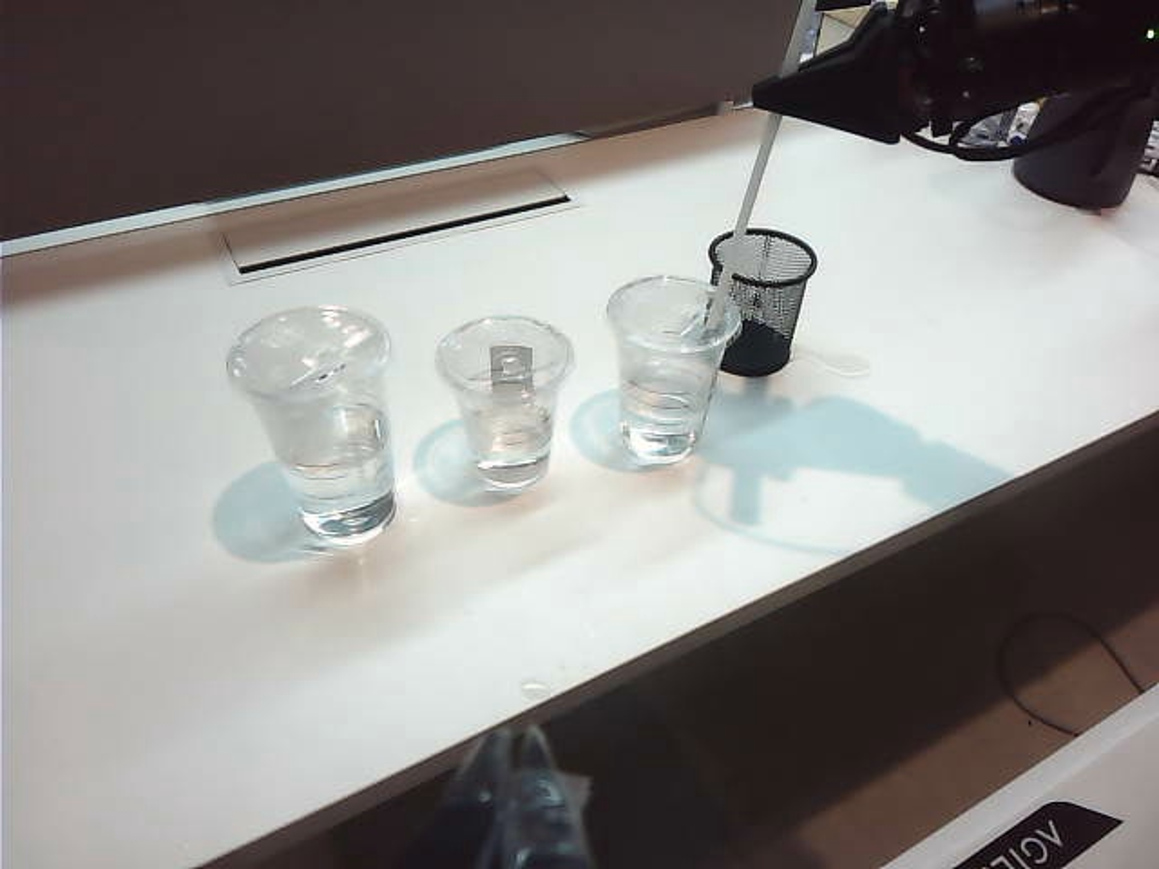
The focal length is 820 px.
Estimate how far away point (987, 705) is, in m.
1.239
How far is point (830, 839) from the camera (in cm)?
108.6
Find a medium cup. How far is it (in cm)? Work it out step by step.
Position in the image: (504, 366)
Opposite edges: (489, 317), (546, 466)
Apparent size = √((546 - 489)² + (466 - 317)²) = 160 px
Real size ≈ 12.0 cm
Depth = focal length · real size / apparent size = 820 · 12.0 / 160 = 61.5 cm
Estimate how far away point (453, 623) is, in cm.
53.7
